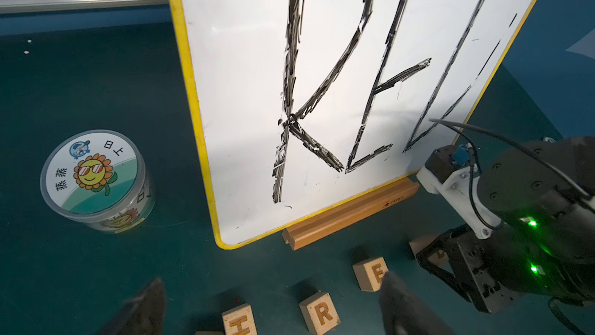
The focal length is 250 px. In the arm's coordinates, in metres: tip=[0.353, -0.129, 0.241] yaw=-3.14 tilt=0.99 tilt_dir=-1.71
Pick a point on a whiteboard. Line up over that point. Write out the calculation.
Whiteboard: at (362, 48)
Spot straight below the gripper: (228, 284)
Error right in the picture ≈ 0.075 m
Error up in the picture ≈ 0.145 m
Picture right, in the arm's axes = (cos(yaw), sin(yaw)) = (cos(-3.14), sin(-3.14)) = (-1.000, -0.002)
Picture up, in the arm's axes = (-sin(yaw), cos(yaw)) = (0.002, -1.000)
Move = error right * picture right + error up * picture up = 0.075 * (-1.000, -0.002) + 0.145 * (0.002, -1.000) = (-0.075, -0.145) m
Goal = tip + move = (0.353, -0.129) + (-0.075, -0.145) = (0.278, -0.274) m
Distance to move = sqrt((-0.075)^2 + (-0.145)^2) = 0.163 m
Lined up before the move (within 0.02 m)? 0.163 >= 0.02, so no
